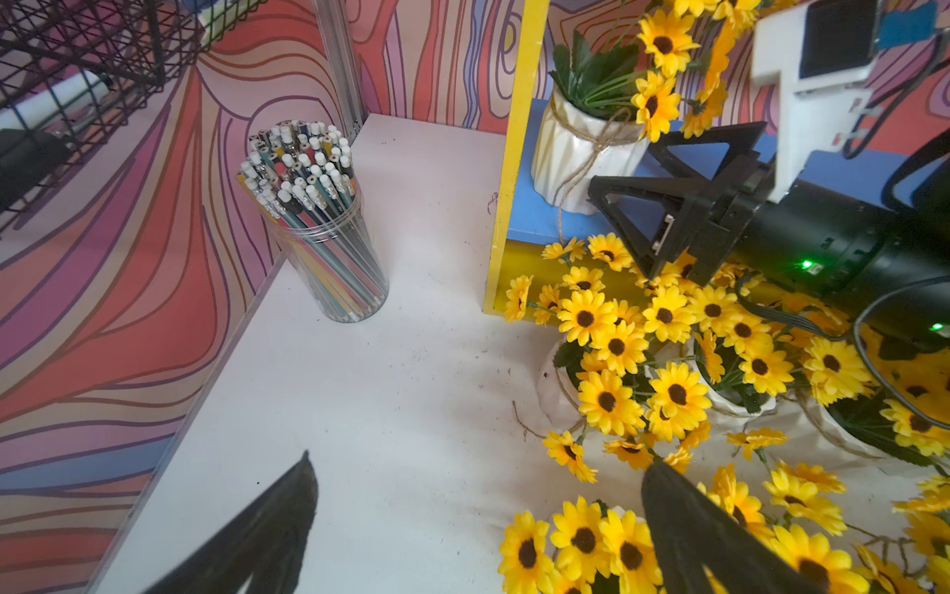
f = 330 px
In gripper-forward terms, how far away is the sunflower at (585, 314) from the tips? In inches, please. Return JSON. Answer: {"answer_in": 5.3}
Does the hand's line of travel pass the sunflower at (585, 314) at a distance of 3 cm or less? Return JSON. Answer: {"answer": false}
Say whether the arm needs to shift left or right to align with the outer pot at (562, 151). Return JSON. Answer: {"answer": "right"}
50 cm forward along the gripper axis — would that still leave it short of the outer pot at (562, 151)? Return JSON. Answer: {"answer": false}
